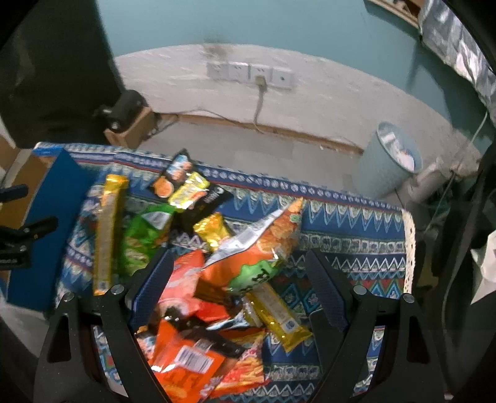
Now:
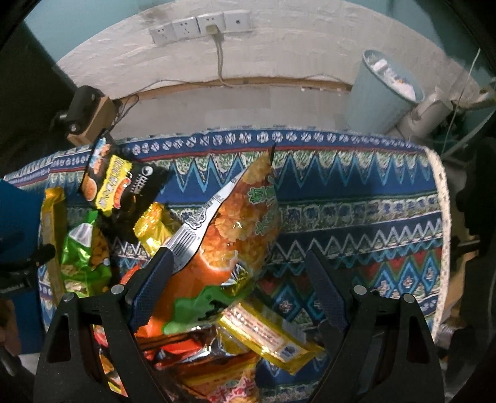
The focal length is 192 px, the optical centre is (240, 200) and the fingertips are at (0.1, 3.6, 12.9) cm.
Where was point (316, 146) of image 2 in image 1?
[325, 199]
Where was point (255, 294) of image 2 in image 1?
[271, 286]
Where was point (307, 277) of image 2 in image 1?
[308, 280]
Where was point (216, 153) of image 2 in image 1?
[264, 191]
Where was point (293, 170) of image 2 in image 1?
[308, 211]
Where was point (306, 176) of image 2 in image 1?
[315, 217]
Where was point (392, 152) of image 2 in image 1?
[374, 210]
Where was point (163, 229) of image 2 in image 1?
[223, 230]
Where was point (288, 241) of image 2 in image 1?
[298, 255]
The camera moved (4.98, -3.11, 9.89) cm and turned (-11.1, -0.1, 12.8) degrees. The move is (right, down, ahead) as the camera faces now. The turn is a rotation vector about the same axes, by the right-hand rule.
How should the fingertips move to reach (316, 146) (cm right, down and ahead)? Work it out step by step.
Match in image 1: (325, 199)
Lens distortion: small
Corrected for the turn = (325, 199) rotated by (11.1, 0.1, -12.8) degrees = (321, 142)
Shift in x = 321 - 316 = 5 px, too small to triangulate
Depth by eye: about 16.9 cm
Right of the camera: about 7.3 cm
Down from the camera: about -5.2 cm
From the fingertips = (right, down, depth) - fingertips = (7.3, -5.2, 16.9) - (0.1, 3.6, 12.9) = (7.2, -8.8, 4.0) cm
Between the fingers? no
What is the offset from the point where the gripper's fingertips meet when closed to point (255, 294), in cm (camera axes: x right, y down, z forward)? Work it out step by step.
Match in image 1: (271, 286)
Lens distortion: small
Corrected for the turn = (271, 286) rotated by (11.1, 0.1, -12.8) degrees = (283, 236)
Shift in y = 236 - 294 = -58 px
Pixels from centre = 236 - 200 = 36 px
Depth = (focal length * move down - pixels from centre * move ahead) / shift = (192 * (-3.11) - 36 * 9.89) / (-58) = (-597.12 - 356.04) / (-58) = -953.16 / (-58) = 16.4 cm
Right of the camera: about 1.5 cm
Down from the camera: about 8.8 cm
From the fingertips = (right, down, depth) - fingertips = (1.5, 8.8, 16.4) - (0.1, 3.6, 12.9) = (1.4, 5.2, 3.5) cm
Between the fingers? no
